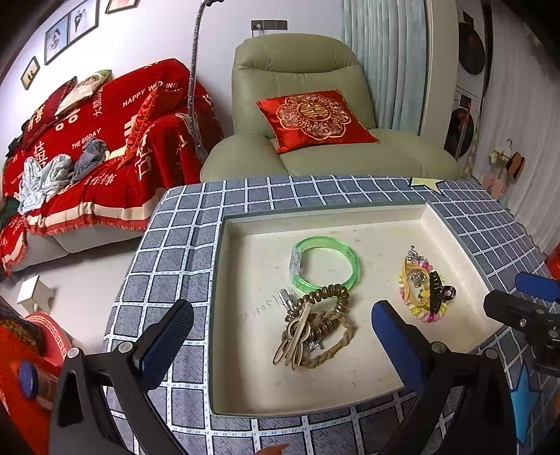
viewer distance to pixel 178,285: 22 cm
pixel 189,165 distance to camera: 69 cm
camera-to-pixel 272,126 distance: 83 cm
